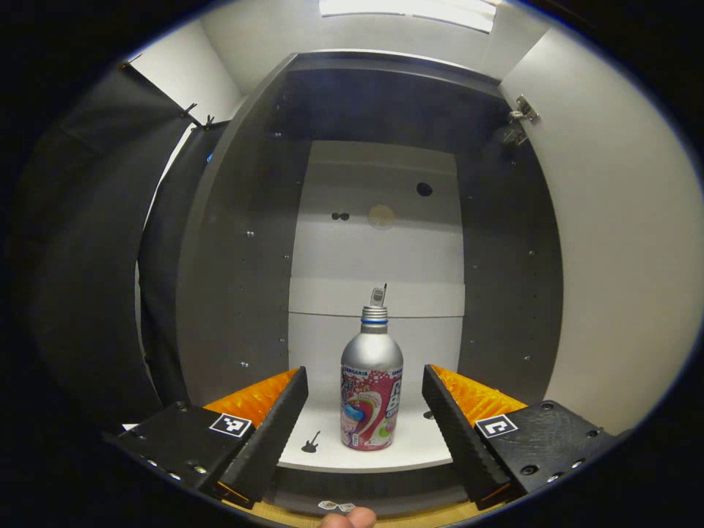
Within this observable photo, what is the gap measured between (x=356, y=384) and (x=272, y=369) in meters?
0.179

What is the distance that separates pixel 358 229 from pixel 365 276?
10.3 centimetres

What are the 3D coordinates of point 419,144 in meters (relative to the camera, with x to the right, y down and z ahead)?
(0.149, -0.310, 0.456)

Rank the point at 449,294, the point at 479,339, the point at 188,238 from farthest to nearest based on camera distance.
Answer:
the point at 449,294
the point at 479,339
the point at 188,238

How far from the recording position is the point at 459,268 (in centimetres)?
42.4

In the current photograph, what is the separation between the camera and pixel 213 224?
0.544ft

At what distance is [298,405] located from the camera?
0.122 m

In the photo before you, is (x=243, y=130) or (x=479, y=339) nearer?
(x=243, y=130)

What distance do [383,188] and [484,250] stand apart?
0.791ft

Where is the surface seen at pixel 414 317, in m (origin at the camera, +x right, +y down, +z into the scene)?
(0.113, 0.112, 0.406)

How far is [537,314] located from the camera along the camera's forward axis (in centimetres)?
20.3

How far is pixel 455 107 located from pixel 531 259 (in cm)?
30.9

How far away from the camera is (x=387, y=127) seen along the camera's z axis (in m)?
0.399

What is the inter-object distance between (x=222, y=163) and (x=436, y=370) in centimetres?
24.4

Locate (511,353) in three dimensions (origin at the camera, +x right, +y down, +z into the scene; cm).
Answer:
(21.2, 14.0, 24.2)

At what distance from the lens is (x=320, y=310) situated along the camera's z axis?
405 millimetres

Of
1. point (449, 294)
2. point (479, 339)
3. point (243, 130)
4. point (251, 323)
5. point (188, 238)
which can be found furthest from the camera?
point (449, 294)

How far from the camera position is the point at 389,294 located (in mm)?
410

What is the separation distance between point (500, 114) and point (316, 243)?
0.414 meters

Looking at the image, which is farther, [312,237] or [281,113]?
[312,237]

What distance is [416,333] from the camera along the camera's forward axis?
403mm

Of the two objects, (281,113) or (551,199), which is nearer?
(551,199)

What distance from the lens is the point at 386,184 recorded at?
1.495 ft
